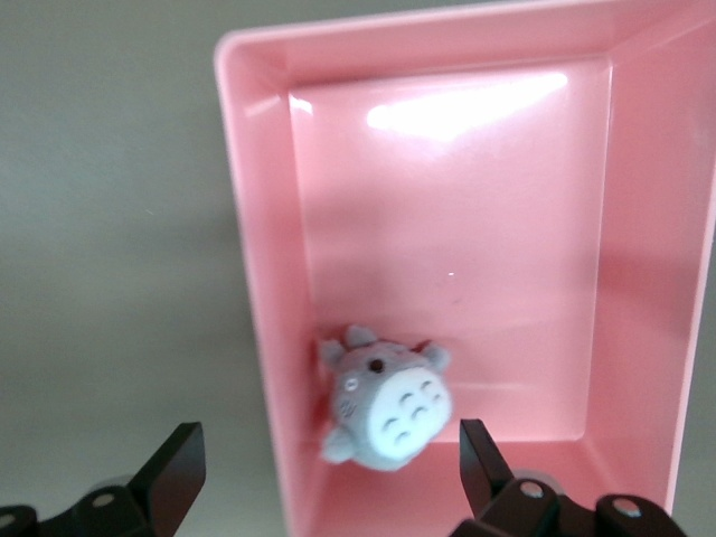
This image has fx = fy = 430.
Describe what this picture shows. A small grey plush toy with a white belly lies in a pink plastic bin, with black gripper fingers in the foreground.
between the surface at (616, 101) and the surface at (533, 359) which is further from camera Farther: the surface at (533, 359)
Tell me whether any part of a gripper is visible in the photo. Yes, black gripper fingers are visible at the bottom edge.
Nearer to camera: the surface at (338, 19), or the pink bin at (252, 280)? It's the pink bin at (252, 280).
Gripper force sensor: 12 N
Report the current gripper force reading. The gripper force reading is 12 N.
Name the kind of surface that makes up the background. A plain, smooth grey-green surface
